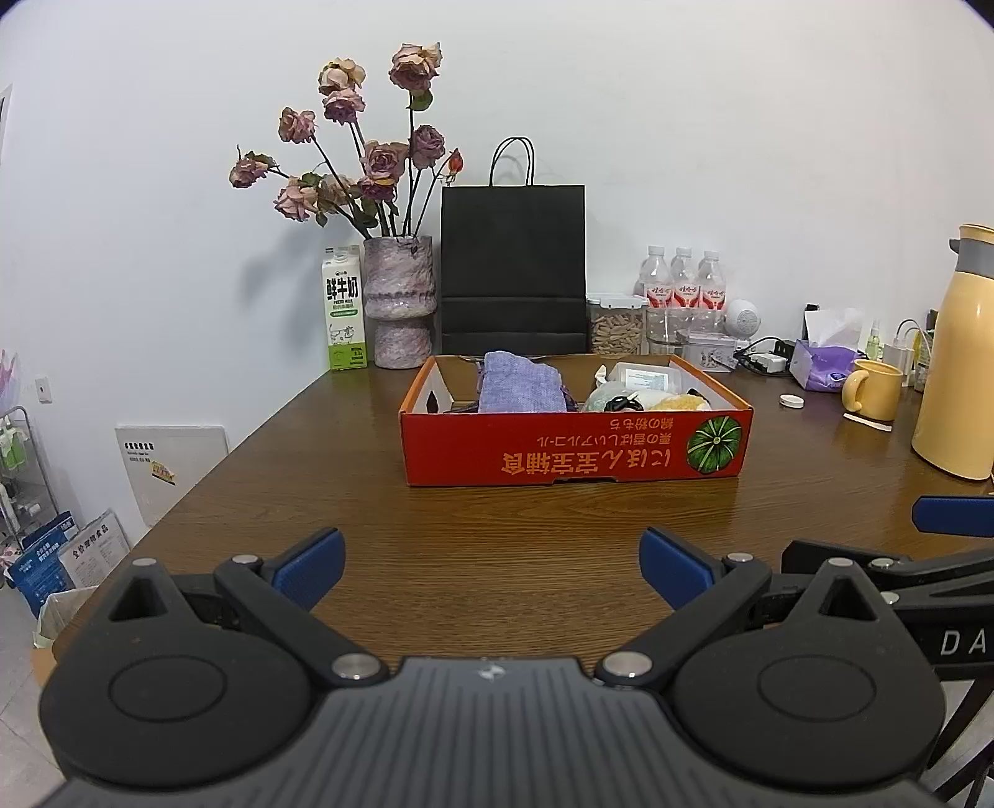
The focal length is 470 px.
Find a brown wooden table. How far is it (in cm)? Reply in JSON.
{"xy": [497, 535], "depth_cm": 34.9}
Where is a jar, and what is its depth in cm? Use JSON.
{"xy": [615, 324], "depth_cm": 80.7}
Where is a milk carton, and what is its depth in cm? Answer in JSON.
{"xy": [343, 317], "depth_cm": 82.3}
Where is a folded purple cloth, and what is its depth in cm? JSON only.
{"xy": [520, 392], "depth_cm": 47.3}
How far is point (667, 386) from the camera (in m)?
0.546
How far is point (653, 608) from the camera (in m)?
0.264
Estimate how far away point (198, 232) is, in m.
0.853
